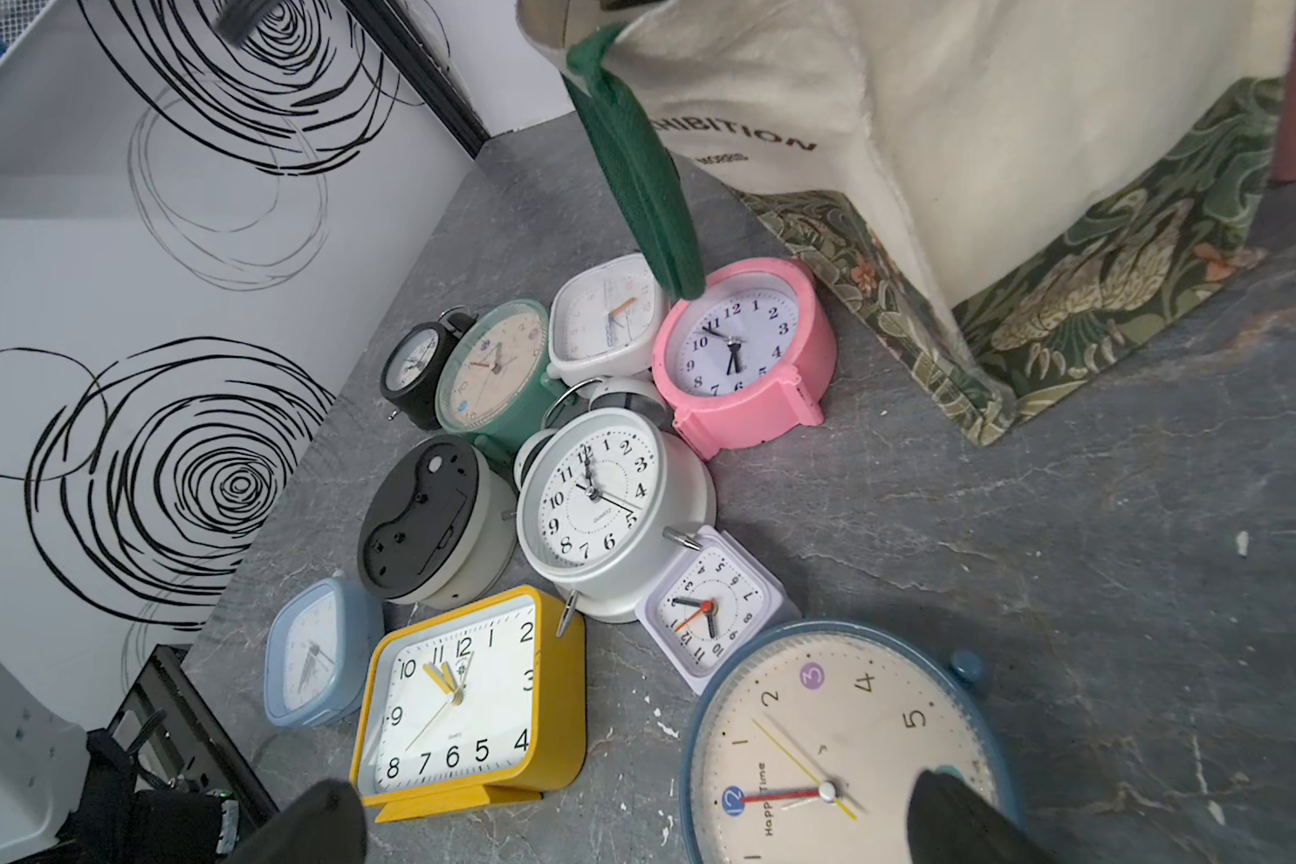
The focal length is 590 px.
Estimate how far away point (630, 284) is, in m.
0.427
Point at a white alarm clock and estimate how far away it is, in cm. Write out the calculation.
Location: (718, 599)
Edge pixels: (654, 639), (756, 560)
Span in pixels = sqrt((756 - 654)^2 + (639 - 560)^2) = 129 px
Actual span: about 6.4 cm
Distance = focal length * actual span / span in pixels = 590 * 6.4 / 129 = 29.3 cm
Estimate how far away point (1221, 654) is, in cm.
20.5
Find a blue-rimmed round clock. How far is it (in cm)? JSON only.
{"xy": [829, 708], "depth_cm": 23.7}
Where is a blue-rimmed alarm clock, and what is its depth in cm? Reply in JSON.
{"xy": [329, 628], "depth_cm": 42.9}
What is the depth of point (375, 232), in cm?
77.6
